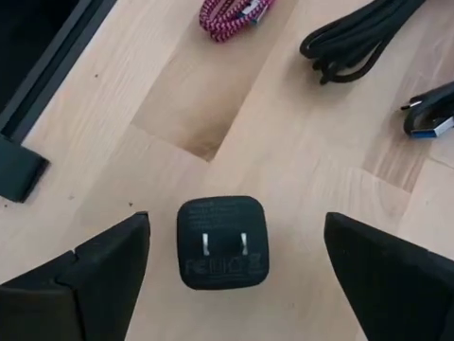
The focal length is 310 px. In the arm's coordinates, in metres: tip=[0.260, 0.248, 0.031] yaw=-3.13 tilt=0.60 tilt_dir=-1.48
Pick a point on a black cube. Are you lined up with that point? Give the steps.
Black cube: at (223, 242)
Spot straight below the gripper: (237, 224)
Error right in the picture ≈ -0.004 m
Error up in the picture ≈ -0.006 m
Picture right, in the arm's axes = (cos(yaw), sin(yaw)) = (cos(-3.13), sin(-3.13)) = (-1.000, -0.012)
Picture up, in the arm's axes = (-sin(yaw), cos(yaw)) = (0.012, -1.000)
Move = error right × picture right + error up × picture up = -0.004 × (-1.000, -0.012) + (-0.006) × (0.012, -1.000) = (0.004, 0.006) m
Goal = tip + move = (0.260, 0.248) + (0.004, 0.006) = (0.264, 0.254) m
Distance to move = √(0.004² + 0.006²) = 0.007 m
Lined up (within 0.02 m)? 0.007 < 0.02, so yes
